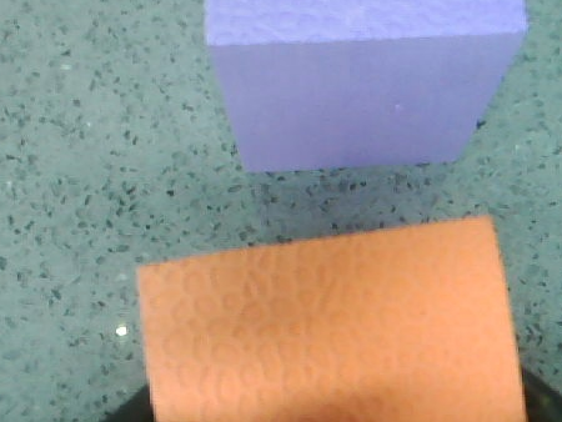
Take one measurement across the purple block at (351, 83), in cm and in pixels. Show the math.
Physical size ≈ 5.8 cm
Edge pixels: (220, 83), (497, 83)
Size in pixels = 497 - 220 = 277 px
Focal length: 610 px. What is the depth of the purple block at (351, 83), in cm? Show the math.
Distance = focal length · physical size / size in pixels = 610 · 5.8 / 277 = 12.8 cm
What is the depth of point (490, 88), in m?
0.134
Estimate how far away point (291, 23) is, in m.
0.114
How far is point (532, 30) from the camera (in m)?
0.184
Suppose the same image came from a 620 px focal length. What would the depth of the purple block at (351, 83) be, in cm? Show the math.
Distance = focal length · physical size / size in pixels = 620 · 5.8 / 277 = 13.0 cm
